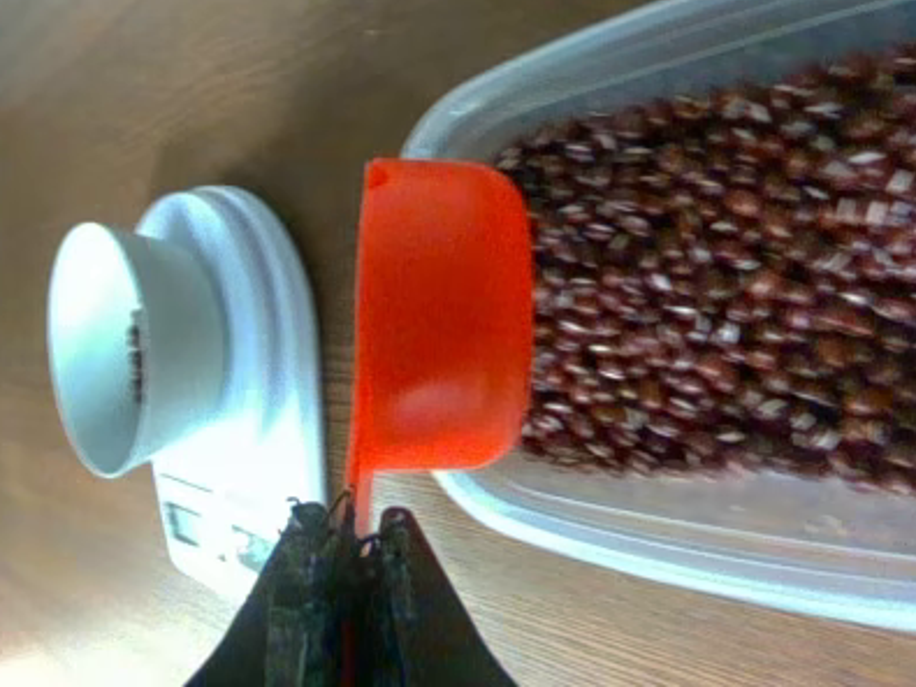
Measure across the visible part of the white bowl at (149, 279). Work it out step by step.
Actual size ≈ 10.2 cm
Edges: (136, 235), (136, 465)
Size in the image = 465 - 235 = 230 px
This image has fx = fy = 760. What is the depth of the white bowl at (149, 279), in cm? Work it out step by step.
Depth = focal length · actual size / size in the image = 760 · 10.2 / 230 = 33.7 cm
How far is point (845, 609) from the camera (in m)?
0.131
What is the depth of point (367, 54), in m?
0.331
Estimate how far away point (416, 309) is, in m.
0.108
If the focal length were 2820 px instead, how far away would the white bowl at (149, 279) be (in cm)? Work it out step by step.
Depth = focal length · actual size / size in the image = 2820 · 10.2 / 230 = 125.1 cm
